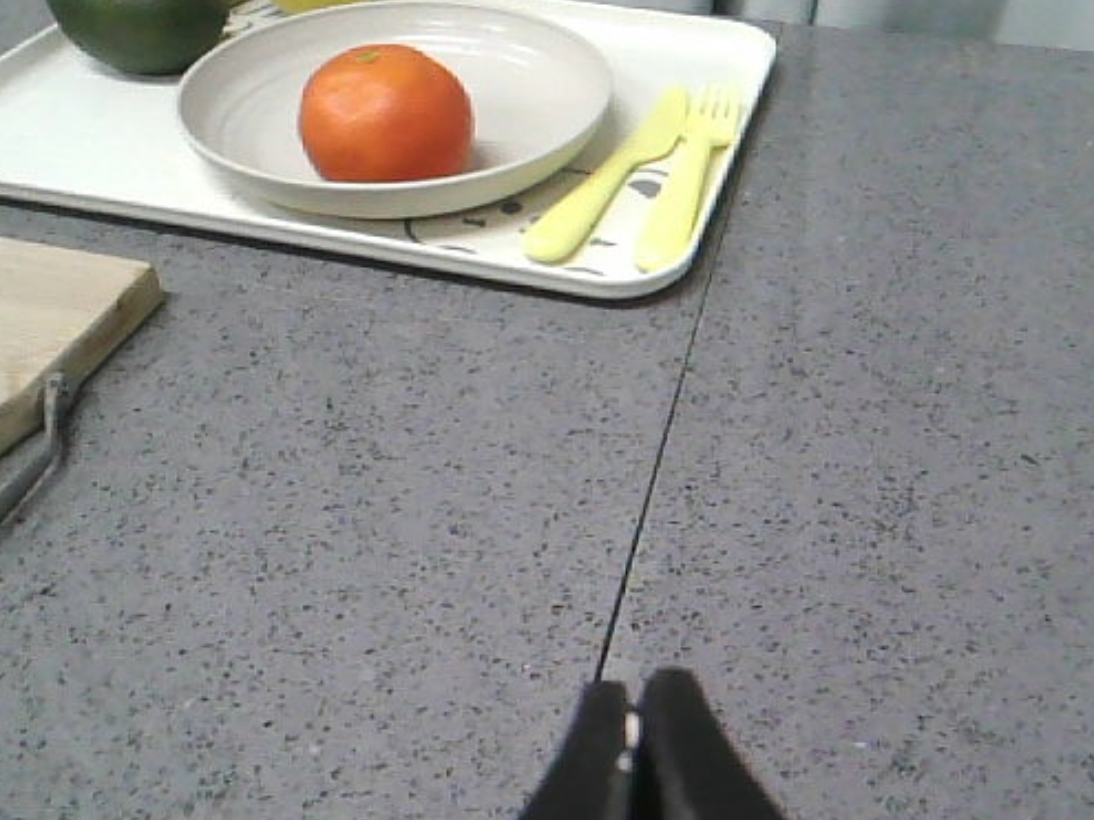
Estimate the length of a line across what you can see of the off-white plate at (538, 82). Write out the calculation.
True size ≈ 19.7 cm
Edges: (177, 109), (604, 109)
Apparent size = 604 - 177 = 427 px
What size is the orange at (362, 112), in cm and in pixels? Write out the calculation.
True size ≈ 7.1 cm
Edges: (299, 112), (471, 112)
Apparent size = 471 - 299 = 172 px
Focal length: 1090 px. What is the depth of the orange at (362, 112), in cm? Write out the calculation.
Depth = focal length * true size / apparent size = 1090 * 7.1 / 172 = 45.0 cm
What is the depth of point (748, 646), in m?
0.315
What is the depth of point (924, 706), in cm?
30.2
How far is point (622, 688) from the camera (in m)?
0.109
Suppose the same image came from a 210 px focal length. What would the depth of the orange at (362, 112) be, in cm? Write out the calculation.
Depth = focal length * true size / apparent size = 210 * 7.1 / 172 = 8.7 cm
